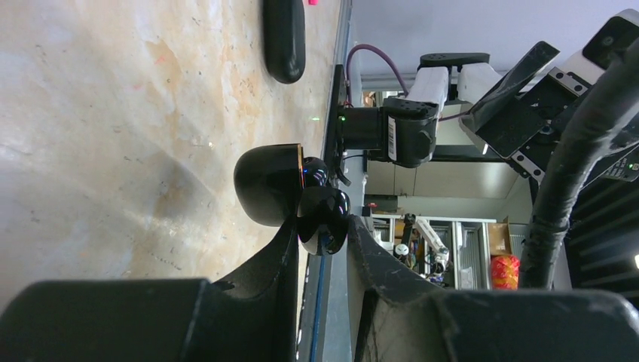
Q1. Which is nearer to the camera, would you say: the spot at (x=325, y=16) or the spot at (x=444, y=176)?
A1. the spot at (x=325, y=16)

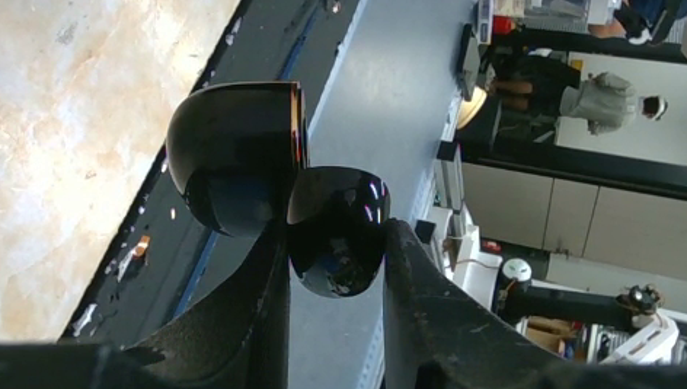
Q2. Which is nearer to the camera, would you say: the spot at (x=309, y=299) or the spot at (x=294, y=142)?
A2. the spot at (x=294, y=142)

